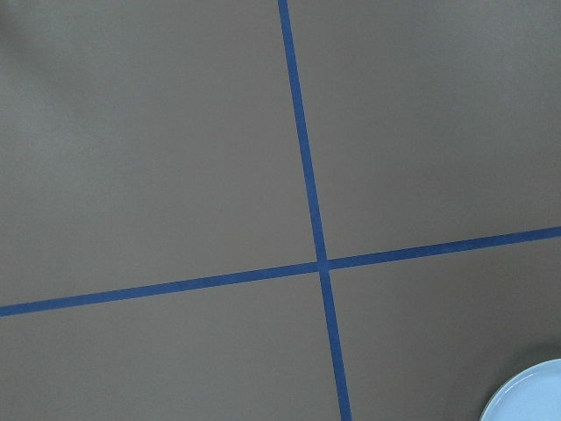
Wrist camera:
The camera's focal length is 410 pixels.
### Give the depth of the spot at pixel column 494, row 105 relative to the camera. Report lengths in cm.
40.9 centimeters

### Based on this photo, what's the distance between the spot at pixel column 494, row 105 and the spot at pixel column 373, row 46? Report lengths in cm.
13.7 centimeters

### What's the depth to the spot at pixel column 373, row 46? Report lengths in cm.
42.5 centimeters

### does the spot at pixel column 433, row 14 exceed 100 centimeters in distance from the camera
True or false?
false

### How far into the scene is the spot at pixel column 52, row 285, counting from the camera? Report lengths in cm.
41.7 centimeters

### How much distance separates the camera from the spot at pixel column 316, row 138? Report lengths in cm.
41.7 centimeters

